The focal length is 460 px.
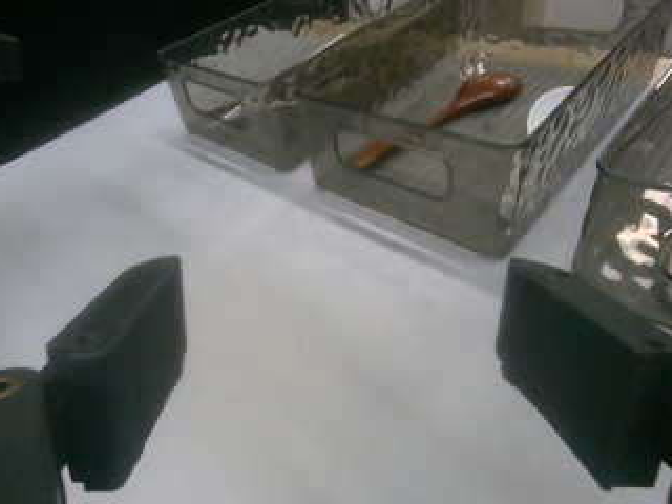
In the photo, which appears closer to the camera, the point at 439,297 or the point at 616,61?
the point at 439,297

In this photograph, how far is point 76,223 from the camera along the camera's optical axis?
0.358 metres

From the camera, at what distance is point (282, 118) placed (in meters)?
0.337

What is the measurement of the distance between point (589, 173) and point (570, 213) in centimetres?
4.4

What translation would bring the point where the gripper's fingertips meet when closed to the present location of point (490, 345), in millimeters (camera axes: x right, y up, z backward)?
(77, -40, -122)

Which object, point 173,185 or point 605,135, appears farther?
point 173,185

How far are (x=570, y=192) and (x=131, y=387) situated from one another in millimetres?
309

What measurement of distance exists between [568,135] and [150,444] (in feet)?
0.917

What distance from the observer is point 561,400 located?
80 mm

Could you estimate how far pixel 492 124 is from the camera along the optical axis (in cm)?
37.3

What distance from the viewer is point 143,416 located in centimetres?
6.4

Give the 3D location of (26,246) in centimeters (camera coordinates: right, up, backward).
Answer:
(-24.9, 0.4, -34.6)

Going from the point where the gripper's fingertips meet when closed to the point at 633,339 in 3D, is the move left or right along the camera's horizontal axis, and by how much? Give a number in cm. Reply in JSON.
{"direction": "right", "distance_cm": 4.1}

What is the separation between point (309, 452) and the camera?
0.673 ft

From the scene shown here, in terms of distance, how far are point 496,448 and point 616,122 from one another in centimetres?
27.3

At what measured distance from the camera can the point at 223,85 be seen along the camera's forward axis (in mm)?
344

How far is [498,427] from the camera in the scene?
20.4cm

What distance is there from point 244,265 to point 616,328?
0.251 metres

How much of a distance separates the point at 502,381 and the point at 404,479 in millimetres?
66

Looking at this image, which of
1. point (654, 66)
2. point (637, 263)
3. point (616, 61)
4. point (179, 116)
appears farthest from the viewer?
point (179, 116)

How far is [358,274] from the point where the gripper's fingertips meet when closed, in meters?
0.168

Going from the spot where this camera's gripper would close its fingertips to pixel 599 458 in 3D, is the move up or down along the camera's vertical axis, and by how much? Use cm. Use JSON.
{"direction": "down", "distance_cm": 2.5}

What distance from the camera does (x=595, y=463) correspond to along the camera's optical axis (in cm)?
7.4

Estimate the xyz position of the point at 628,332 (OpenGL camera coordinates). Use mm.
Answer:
(41, -11, -67)

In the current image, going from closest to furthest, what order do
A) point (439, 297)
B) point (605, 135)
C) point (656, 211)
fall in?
point (656, 211)
point (439, 297)
point (605, 135)

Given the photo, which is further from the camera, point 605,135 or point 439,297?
point 605,135

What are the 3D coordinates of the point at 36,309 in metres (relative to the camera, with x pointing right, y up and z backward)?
(-0.204, -0.039, -0.294)
